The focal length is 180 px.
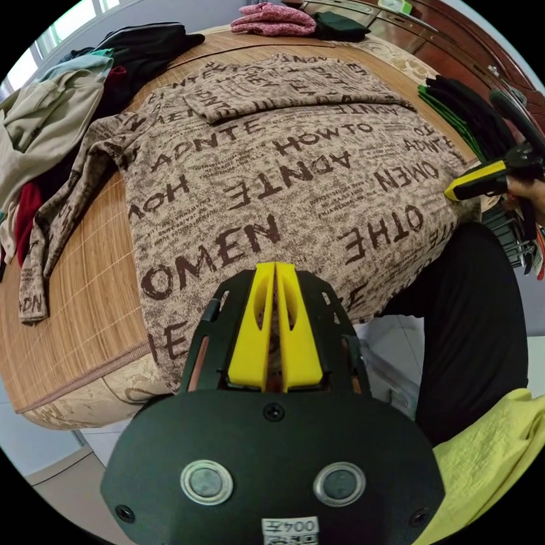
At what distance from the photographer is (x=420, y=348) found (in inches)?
38.00

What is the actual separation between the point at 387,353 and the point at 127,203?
1.379 metres

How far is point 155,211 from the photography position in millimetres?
278

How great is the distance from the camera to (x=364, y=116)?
0.344 m

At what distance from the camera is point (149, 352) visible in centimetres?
23.5

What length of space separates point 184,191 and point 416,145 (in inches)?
22.50

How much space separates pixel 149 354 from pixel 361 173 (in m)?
0.480

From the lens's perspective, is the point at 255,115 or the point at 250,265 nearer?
the point at 250,265

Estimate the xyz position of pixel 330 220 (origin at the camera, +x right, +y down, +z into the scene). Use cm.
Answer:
(8.9, -8.0, 27.0)

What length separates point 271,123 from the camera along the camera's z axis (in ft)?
1.054

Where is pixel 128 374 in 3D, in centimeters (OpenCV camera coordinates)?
(-24.3, 17.5, 22.8)

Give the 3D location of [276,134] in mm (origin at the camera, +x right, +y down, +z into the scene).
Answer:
(7, -280, 313)

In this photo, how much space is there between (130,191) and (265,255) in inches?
11.35

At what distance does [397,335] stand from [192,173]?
1.345m

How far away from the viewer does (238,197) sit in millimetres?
282

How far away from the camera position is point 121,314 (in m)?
0.245

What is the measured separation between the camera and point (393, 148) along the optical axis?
31.9 centimetres

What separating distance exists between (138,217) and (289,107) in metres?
0.415

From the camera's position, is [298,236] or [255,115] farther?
[255,115]

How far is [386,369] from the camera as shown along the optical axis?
0.657 metres

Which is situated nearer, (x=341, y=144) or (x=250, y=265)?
(x=250, y=265)
